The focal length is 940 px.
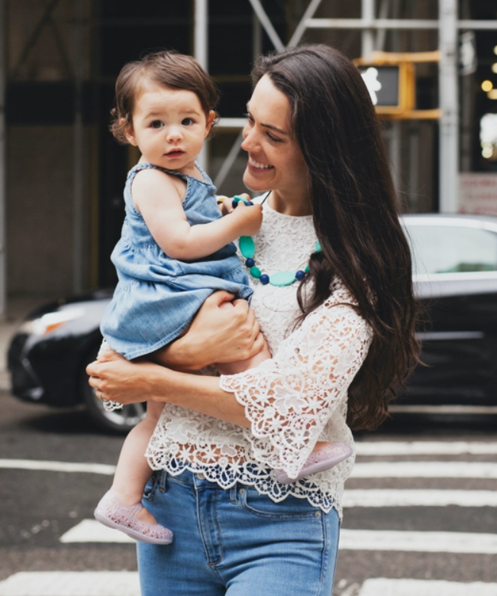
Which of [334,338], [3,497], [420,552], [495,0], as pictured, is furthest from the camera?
[495,0]

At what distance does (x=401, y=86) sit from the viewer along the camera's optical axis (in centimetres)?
1101

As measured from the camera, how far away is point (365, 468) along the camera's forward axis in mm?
6625

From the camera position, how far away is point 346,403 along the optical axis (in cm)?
222

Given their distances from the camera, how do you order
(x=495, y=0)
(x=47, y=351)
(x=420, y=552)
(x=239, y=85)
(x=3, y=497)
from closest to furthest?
(x=420, y=552) → (x=3, y=497) → (x=47, y=351) → (x=495, y=0) → (x=239, y=85)

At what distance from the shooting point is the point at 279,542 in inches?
80.3

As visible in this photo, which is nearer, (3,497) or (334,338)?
(334,338)

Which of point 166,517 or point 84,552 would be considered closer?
point 166,517

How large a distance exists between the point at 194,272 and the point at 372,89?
9.15 meters

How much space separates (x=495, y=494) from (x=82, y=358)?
328cm

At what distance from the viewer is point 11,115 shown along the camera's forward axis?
1766 cm

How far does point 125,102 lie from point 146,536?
3.37 ft

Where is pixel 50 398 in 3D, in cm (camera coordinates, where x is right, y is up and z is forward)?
(-156, -79, 739)

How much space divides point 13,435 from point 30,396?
1.17ft

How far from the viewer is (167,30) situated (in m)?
17.6

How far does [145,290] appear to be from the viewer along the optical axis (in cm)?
214

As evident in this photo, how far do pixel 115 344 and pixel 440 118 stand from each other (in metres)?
10.3

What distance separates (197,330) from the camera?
210cm

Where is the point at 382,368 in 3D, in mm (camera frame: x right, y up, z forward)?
(316, -167, 2221)

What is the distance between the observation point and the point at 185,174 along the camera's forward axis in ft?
7.47

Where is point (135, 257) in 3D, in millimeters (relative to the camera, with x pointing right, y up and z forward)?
(-266, 94, 2215)

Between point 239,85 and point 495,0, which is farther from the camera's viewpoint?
point 239,85

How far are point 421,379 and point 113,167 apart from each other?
11883 millimetres
